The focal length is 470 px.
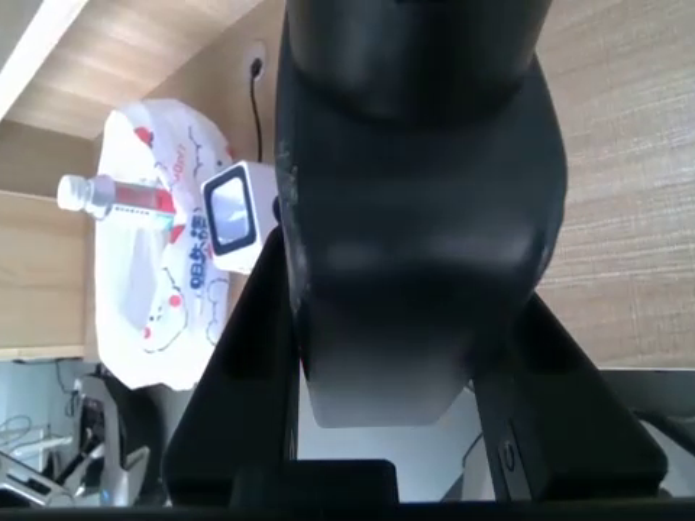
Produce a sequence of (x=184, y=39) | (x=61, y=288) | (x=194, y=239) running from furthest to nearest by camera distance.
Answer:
(x=61, y=288), (x=184, y=39), (x=194, y=239)

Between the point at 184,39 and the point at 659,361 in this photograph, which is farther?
the point at 184,39

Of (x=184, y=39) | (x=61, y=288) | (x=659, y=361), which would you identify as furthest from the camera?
(x=61, y=288)

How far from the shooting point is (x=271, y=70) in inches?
23.77

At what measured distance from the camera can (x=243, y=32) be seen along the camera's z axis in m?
0.67

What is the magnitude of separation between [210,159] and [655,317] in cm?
50.1

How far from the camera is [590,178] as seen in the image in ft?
1.14

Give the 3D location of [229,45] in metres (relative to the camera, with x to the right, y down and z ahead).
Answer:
(-0.173, -0.318, 0.691)

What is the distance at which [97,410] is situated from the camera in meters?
2.02

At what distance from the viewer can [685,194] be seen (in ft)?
1.01

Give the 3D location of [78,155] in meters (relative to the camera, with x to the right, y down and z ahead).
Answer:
(-0.560, -0.220, 0.970)

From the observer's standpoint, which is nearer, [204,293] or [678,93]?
[678,93]

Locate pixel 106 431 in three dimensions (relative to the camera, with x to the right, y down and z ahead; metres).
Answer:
(-1.003, 0.716, 1.945)

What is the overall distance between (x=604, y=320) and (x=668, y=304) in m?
0.04

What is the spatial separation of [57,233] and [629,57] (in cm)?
100.0

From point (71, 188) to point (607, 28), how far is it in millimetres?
528

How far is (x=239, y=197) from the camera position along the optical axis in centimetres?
52.9

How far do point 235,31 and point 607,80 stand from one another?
0.52m

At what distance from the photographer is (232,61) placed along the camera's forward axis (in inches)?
26.64

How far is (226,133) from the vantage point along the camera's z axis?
2.195 ft

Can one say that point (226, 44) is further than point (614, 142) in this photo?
Yes

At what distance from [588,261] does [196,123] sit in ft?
1.59

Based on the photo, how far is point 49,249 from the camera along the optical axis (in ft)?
3.06
